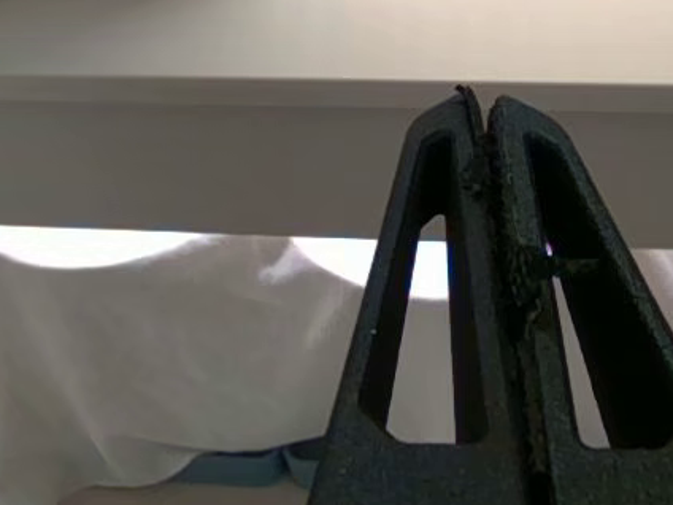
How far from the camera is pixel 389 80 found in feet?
1.364

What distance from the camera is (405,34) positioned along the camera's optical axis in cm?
43.7

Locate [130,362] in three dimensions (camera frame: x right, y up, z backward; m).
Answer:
(-0.147, -0.079, -0.763)

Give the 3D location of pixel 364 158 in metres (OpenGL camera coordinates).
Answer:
(0.013, 0.041, -0.448)

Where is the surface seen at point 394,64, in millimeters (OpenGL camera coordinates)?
(24, 78, -423)

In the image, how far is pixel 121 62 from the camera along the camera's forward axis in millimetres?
440

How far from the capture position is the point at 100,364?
768mm

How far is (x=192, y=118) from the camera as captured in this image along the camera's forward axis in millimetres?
445

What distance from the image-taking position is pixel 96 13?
1.527ft

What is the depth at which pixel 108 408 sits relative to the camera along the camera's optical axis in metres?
0.795

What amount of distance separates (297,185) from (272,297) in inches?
10.03

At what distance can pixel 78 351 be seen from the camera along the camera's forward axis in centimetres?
76.1

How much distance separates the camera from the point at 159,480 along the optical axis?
84.7 centimetres
